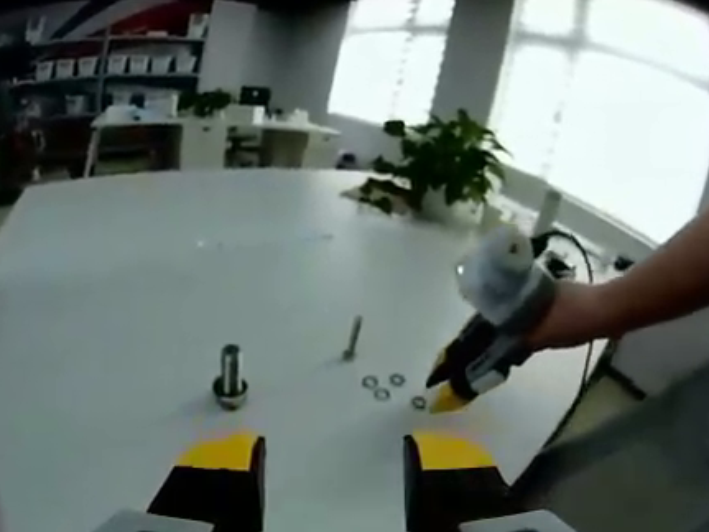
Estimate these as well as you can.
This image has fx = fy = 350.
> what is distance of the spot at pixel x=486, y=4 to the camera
About 2.26 m
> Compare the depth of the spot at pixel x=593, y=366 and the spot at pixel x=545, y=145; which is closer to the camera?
The spot at pixel x=593, y=366
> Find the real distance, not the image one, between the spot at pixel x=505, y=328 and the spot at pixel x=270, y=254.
About 0.45 m
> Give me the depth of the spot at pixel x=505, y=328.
About 0.28 m
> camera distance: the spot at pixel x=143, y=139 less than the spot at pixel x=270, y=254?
Nope
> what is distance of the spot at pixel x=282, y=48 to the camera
About 4.75 m
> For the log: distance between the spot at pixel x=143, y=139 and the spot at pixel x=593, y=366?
About 5.19 m
